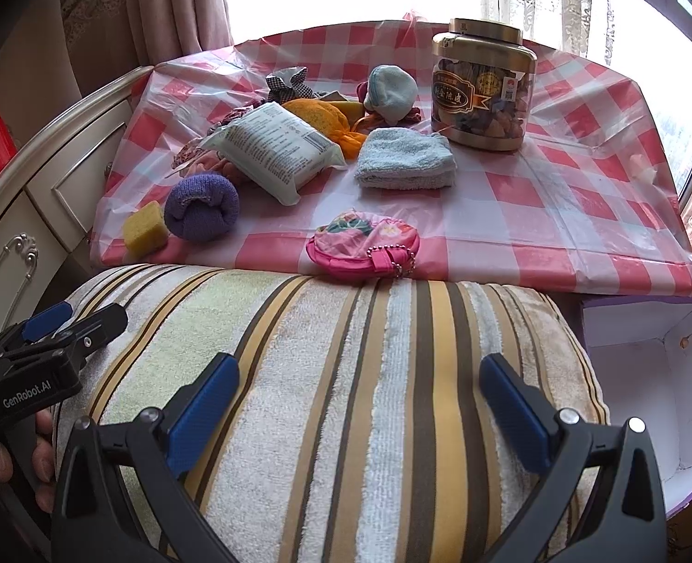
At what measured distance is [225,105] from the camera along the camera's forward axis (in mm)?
428

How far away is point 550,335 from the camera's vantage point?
0.116 m

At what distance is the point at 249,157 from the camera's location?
9.34 inches

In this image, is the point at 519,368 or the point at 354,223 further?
the point at 354,223

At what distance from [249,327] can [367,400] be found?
2.63 inches

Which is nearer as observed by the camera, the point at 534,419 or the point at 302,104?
the point at 534,419

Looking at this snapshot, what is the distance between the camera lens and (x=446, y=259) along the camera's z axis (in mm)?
197

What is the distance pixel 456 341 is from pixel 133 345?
16.1cm

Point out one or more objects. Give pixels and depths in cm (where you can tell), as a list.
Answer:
- open white box [650,383]
- slippery tissue pack [275,150]: 23.5 cm
- worktop [562,208]: 22.2 cm
- hard jar [484,82]: 22.8 cm
- striped cushion [346,402]: 9.9 cm
- folded blue cloth [405,159]: 24.4 cm

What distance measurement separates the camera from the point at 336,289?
162mm

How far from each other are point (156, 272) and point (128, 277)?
0.030 meters

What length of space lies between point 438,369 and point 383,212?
159 mm

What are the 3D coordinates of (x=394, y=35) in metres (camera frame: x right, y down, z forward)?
(0.103, -0.554, 0.455)

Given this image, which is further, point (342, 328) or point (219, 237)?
point (219, 237)

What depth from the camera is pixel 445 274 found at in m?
0.192

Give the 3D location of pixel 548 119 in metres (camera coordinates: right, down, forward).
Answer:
(0.371, -0.297, 0.362)

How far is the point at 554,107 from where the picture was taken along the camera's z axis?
34.5 centimetres

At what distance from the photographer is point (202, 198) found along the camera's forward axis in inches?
8.25
